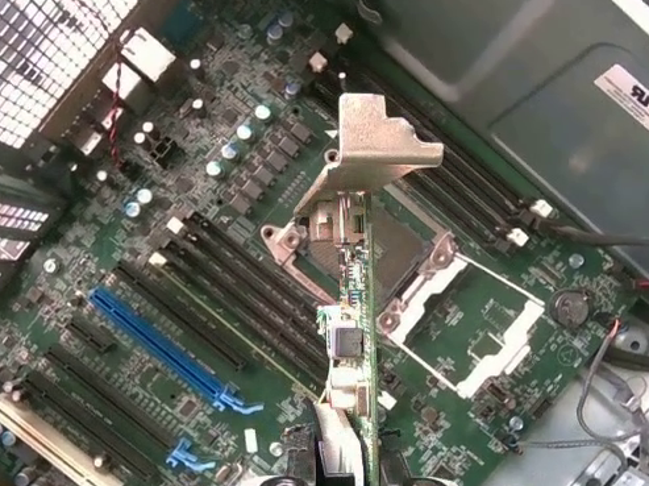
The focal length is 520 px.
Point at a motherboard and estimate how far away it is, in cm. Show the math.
Position in the image: (150, 360)
Edges: (79, 168), (481, 482)
Span in pixels = sqrt((481 - 79)^2 + (482 - 168)^2) = 510 px
True span: about 29.2 cm
Depth = focal length * true span / span in pixels = 520 * 29.2 / 510 = 29.8 cm
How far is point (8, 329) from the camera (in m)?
0.29
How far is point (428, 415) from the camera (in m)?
0.30
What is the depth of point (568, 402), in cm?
31.2
